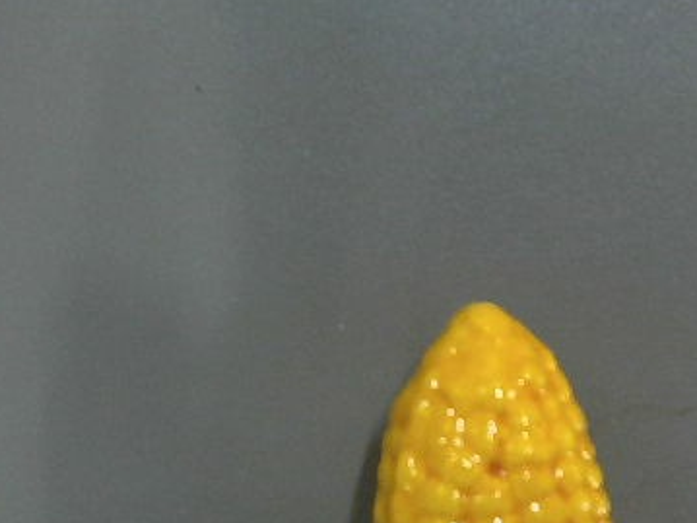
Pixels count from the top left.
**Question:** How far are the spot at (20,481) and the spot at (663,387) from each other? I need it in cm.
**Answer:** Estimated: 12.4 centimetres.

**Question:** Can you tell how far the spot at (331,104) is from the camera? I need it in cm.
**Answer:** Roughly 16.3 centimetres.

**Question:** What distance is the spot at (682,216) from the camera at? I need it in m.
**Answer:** Looks like 0.160 metres.

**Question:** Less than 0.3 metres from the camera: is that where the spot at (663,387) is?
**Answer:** yep

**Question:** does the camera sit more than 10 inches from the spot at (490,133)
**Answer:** nope

